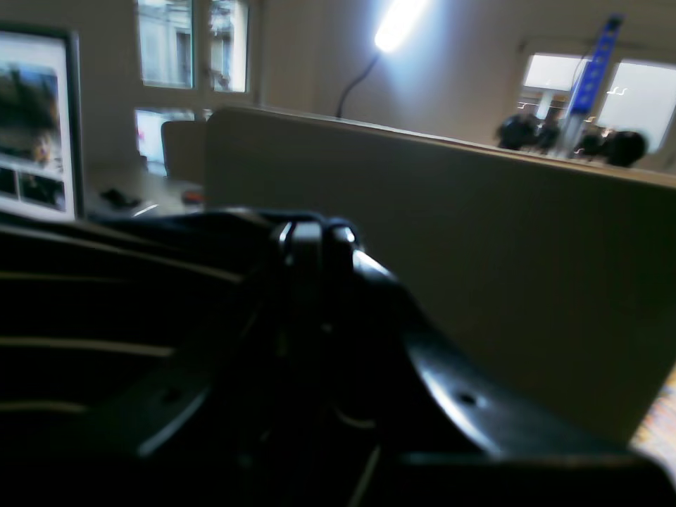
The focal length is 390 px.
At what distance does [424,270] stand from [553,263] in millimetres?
154

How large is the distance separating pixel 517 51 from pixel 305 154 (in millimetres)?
2799

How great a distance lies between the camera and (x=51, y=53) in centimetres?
59.0

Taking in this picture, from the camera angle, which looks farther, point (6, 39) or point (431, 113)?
point (431, 113)

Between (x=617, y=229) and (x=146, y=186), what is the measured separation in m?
1.479

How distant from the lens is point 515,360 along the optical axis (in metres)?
0.535

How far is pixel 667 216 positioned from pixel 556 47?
9.423ft

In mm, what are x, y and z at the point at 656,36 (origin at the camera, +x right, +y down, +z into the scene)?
(2038, -1389, 2532)

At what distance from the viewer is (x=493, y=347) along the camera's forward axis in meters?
0.541

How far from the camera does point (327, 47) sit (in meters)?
2.814

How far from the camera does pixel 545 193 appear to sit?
0.450 metres

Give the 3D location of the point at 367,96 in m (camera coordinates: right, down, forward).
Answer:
(0.220, -1.181, 2.921)

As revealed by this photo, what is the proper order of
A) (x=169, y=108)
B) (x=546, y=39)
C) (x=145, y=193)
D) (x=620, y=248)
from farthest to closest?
(x=546, y=39), (x=169, y=108), (x=145, y=193), (x=620, y=248)

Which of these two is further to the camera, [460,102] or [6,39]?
[460,102]

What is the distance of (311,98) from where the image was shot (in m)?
2.951

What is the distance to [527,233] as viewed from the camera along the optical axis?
47.2cm

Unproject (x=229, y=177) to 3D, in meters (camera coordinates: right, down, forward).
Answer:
(-0.176, -0.124, 0.620)

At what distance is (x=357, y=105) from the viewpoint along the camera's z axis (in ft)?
9.671

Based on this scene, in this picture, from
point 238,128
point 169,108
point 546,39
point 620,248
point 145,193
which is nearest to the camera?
point 620,248

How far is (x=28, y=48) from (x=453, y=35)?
2.760 m

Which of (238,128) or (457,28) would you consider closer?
(238,128)

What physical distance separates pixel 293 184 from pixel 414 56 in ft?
8.672

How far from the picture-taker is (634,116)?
8.921 feet
